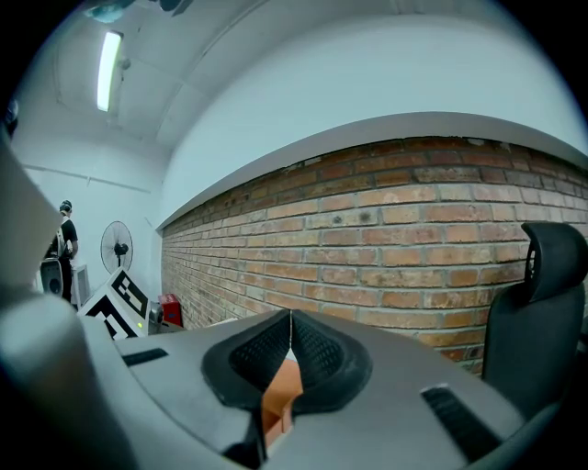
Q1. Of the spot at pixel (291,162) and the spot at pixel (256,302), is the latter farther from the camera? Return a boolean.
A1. true

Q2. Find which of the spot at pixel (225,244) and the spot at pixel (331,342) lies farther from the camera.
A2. the spot at pixel (225,244)

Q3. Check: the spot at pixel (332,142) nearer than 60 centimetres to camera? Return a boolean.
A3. true

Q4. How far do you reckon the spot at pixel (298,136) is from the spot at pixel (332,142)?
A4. 10.2 centimetres

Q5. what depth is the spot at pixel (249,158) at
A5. 44.7 centimetres

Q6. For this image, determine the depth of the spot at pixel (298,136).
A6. 34.6 centimetres

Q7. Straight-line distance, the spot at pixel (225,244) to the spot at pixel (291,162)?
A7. 53.4 centimetres

